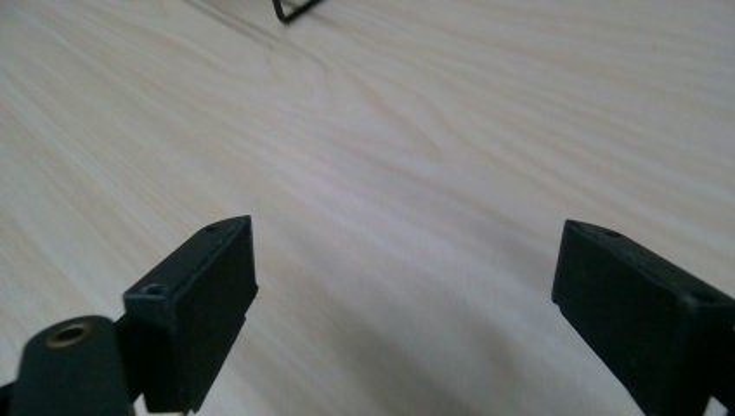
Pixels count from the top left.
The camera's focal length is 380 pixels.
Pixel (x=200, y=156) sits 6.9 inches from the camera.
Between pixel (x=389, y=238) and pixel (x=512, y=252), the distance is 1.9 inches.
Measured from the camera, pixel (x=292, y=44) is 8.4 inches away.
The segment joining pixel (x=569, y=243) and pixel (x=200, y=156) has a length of 6.2 inches.
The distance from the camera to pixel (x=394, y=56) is 8.0 inches.
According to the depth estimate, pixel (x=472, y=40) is 8.1 inches from the camera.
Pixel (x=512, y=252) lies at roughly 5.6 inches from the camera.
